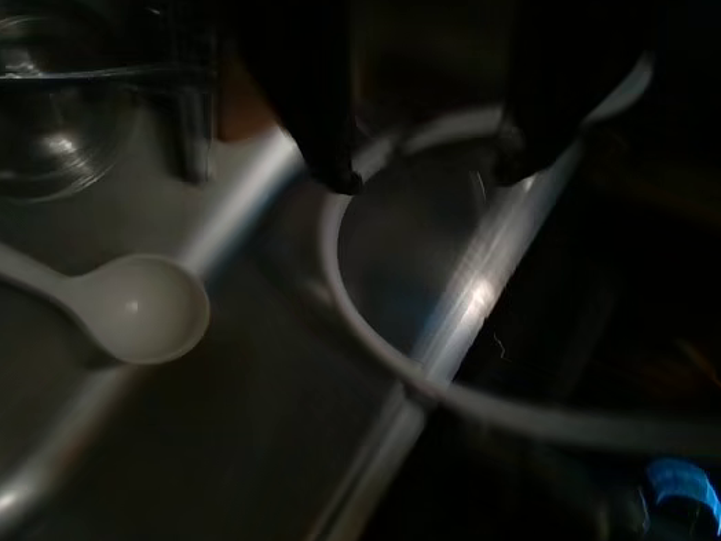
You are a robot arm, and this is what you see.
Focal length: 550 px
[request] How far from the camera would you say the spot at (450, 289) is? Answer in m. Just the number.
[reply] 0.378
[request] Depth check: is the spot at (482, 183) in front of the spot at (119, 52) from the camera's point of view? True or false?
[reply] False.
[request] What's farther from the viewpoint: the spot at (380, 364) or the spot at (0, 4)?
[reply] spot at (380, 364)
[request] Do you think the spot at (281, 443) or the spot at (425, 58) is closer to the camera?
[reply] spot at (281, 443)
